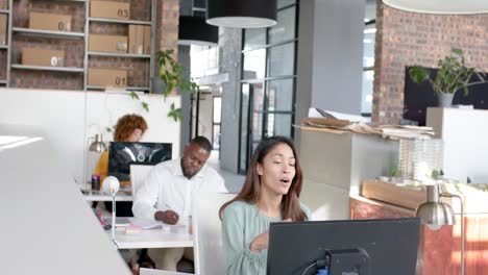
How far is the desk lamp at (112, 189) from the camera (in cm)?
344.7
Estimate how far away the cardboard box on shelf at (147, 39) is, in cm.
871.1
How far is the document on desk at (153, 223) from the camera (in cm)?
402.0
